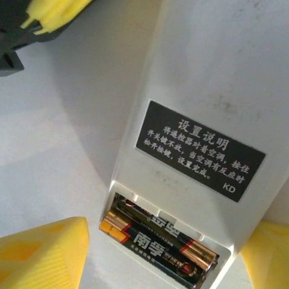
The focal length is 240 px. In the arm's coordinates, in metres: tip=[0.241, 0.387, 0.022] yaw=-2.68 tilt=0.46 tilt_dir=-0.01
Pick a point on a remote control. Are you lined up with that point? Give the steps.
Remote control: pixel (213, 90)
Where the gripper would land: (167, 229)
Error right in the image ≈ 0.018 m
Error up in the image ≈ 0.055 m
Image right, in the arm's axes = (cos(yaw), sin(yaw)) = (cos(-2.68), sin(-2.68)) = (-0.895, -0.445)
Image up, in the arm's axes = (-sin(yaw), cos(yaw)) = (0.445, -0.895)
Move = error right × image right + error up × image up = 0.018 × (-0.895, -0.445) + 0.055 × (0.445, -0.895) = (0.008, -0.057) m
Goal = tip + move = (0.241, 0.387) + (0.008, -0.057) = (0.249, 0.330) m
Length of the move = √(0.008² + (-0.057)²) = 0.058 m
Lined up (within 0.02 m)? 0.058 ≥ 0.02, so no
